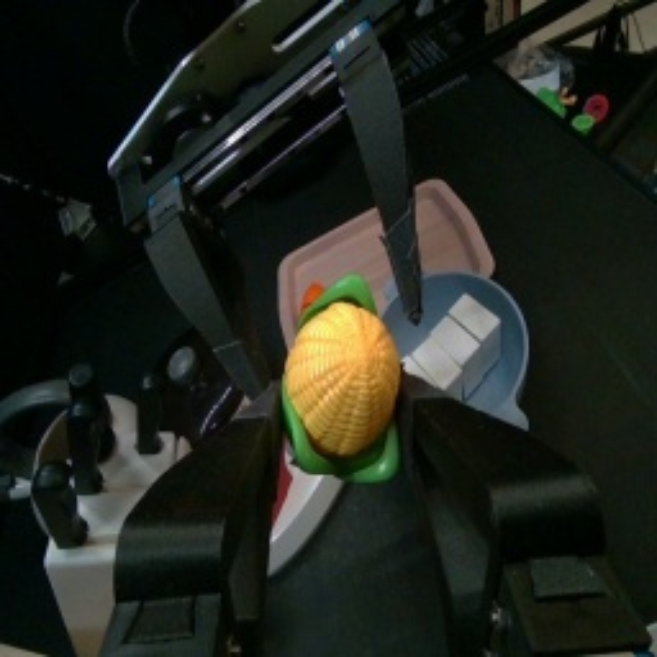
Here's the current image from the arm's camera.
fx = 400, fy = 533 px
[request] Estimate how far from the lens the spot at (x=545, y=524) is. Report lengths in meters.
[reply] Around 0.071 meters.
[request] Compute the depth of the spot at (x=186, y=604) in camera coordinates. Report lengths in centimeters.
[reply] Estimated at 6.9 centimeters.
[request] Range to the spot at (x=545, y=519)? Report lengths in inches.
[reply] The spot at (x=545, y=519) sits about 2.8 inches away.
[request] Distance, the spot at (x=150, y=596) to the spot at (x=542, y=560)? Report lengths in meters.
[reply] That's roughly 0.069 meters.
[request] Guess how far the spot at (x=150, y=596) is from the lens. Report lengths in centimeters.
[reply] 6.9 centimeters, roughly.
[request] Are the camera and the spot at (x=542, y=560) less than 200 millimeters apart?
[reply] Yep
